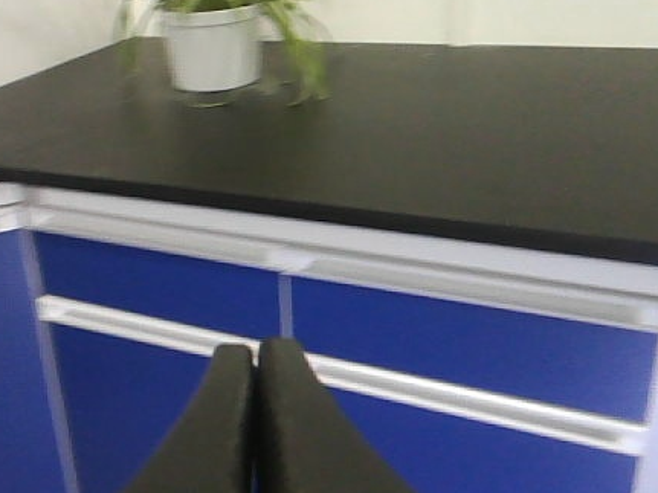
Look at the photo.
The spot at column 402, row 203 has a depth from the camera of 74.2 cm.
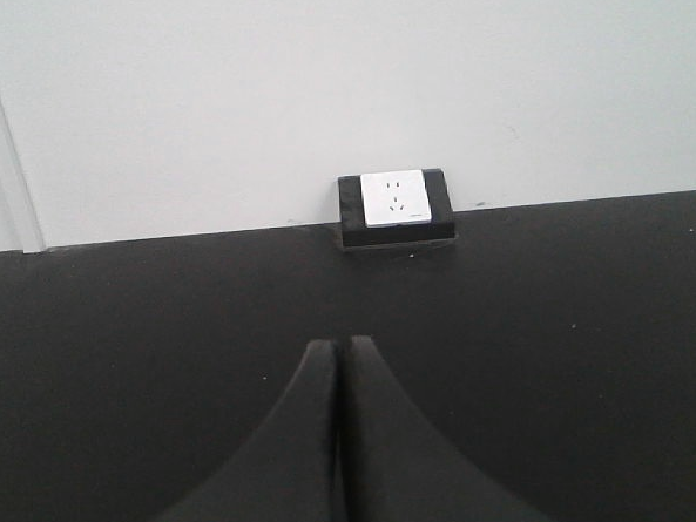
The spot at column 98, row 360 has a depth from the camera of 56.8 cm.
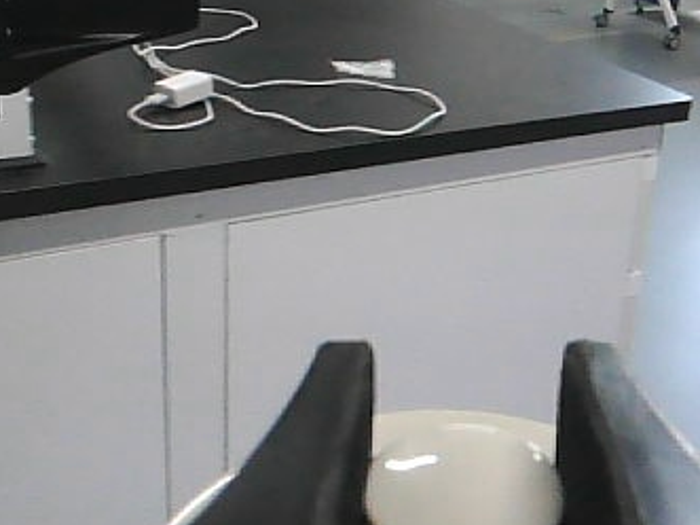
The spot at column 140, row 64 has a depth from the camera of 124.5 cm.
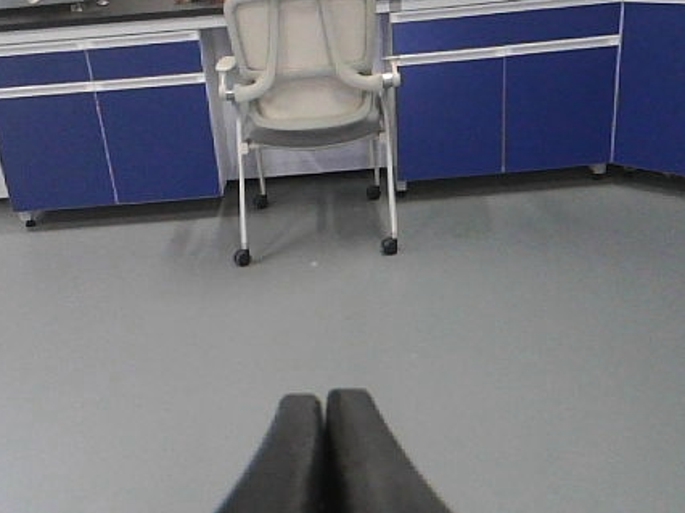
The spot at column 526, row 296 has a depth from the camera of 223.0 cm.
